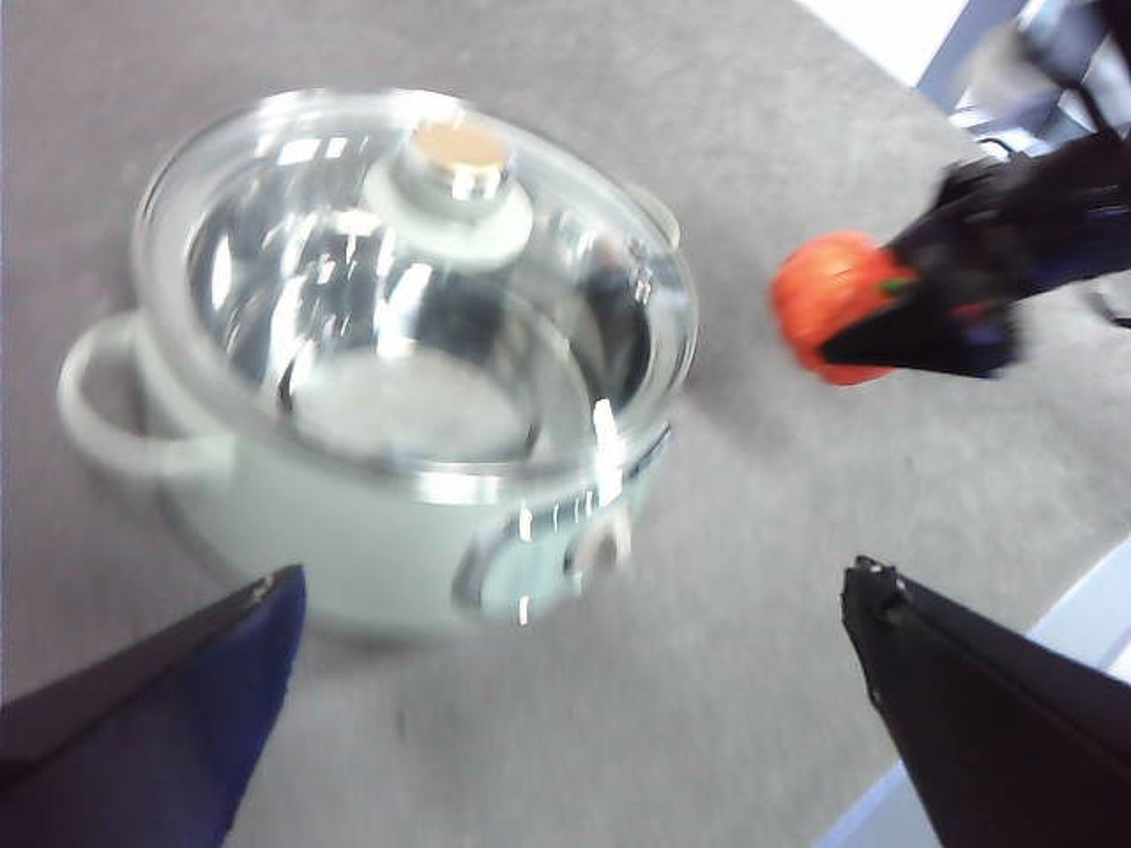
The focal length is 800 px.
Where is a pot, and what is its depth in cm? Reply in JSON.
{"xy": [380, 479], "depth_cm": 28.6}
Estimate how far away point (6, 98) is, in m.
0.549
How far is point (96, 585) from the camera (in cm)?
37.1
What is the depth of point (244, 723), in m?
0.110
